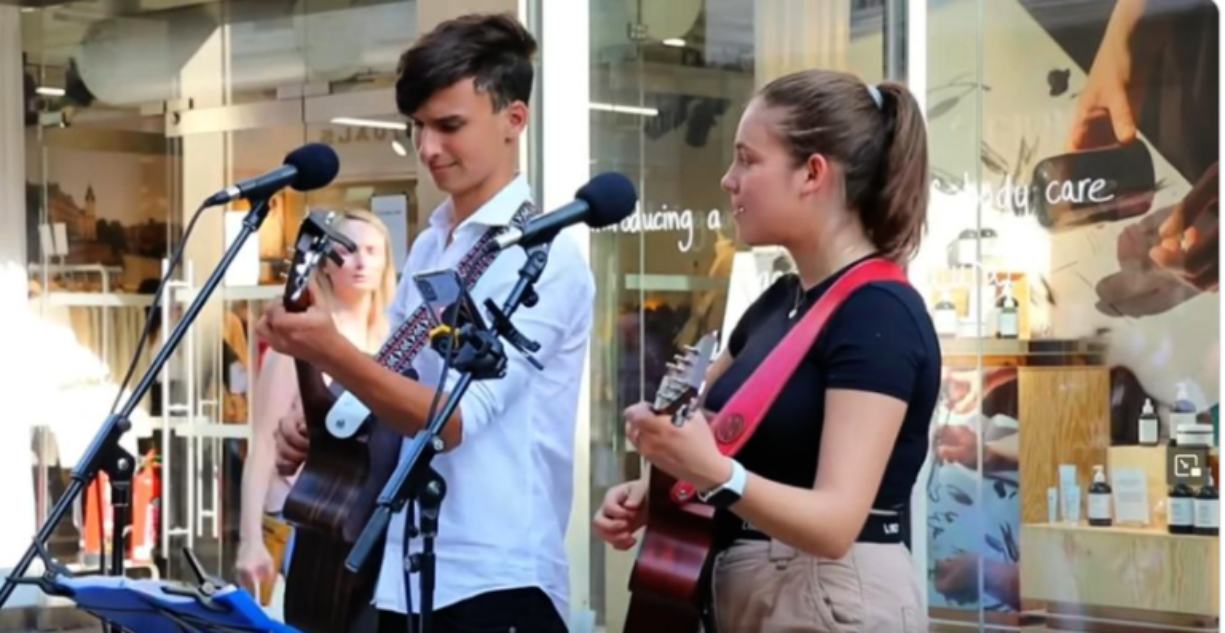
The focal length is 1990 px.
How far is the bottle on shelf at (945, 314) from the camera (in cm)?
545.7
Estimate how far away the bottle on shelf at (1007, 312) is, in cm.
545.3
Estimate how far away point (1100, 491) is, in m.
5.39
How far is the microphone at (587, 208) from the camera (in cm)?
280.7
